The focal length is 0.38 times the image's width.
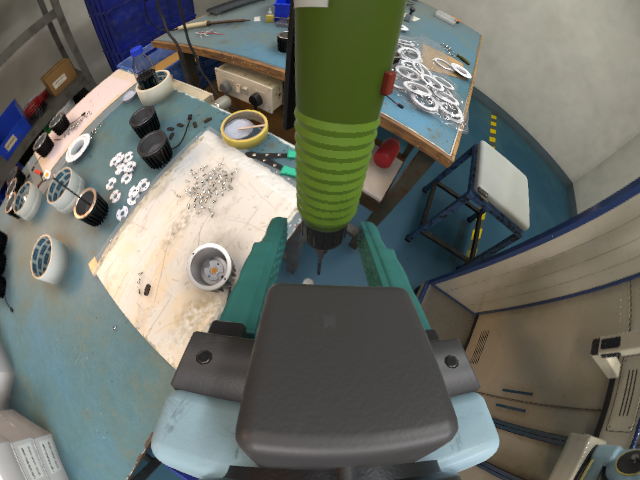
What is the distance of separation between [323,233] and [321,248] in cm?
1.6

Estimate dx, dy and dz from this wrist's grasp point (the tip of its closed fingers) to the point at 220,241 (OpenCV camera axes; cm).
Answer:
(-14.6, 0.9, 16.2)

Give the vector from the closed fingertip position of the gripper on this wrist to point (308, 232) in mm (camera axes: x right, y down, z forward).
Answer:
(-9, 2, -15)

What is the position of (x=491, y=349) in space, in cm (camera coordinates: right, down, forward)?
(69.2, 44.2, 73.5)

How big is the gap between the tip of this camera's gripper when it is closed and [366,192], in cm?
58.9

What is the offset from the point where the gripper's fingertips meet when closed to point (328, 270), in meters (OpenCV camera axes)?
(0.038, 0.150, 0.958)

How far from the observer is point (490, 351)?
73.3 cm

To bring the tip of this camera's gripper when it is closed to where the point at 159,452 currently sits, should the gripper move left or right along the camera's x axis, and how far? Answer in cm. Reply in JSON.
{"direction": "left", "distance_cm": 3.5}

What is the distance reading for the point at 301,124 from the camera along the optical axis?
3.73 inches

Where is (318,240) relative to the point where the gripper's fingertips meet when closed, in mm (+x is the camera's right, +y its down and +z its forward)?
(-3, 7, -15)

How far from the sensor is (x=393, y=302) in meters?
0.046

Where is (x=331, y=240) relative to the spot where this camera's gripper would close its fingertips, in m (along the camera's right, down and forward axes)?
(0.005, 0.007, -0.015)

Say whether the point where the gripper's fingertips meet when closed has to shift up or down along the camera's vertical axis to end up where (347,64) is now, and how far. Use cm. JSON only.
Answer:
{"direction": "up", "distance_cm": 5.3}

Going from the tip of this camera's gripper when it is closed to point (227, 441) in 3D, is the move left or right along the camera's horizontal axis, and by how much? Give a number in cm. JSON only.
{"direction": "left", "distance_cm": 2.1}

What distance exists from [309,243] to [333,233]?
0.021m

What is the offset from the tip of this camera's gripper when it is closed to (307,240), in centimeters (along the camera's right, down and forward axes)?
(-1.0, 0.7, -0.8)

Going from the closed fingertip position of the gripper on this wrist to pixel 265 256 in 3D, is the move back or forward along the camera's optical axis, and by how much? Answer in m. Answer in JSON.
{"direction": "back", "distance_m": 0.052}

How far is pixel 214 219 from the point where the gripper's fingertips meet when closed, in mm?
237

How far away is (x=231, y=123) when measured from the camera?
1.292 ft

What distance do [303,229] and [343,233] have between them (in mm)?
26
